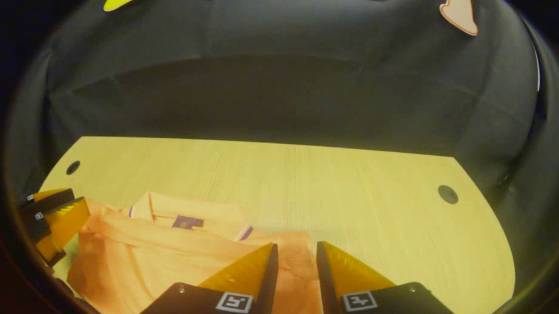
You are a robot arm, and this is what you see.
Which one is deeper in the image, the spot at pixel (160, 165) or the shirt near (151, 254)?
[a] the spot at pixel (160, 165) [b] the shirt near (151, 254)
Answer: a
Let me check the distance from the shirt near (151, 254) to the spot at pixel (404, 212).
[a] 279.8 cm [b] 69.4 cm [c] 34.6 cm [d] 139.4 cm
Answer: c
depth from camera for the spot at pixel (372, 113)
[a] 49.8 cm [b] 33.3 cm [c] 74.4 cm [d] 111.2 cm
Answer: b
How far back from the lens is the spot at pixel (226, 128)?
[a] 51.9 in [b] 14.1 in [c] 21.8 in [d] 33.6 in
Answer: b
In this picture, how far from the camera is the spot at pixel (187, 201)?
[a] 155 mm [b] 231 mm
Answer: b
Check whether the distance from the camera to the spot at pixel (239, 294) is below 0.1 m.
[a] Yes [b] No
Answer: a
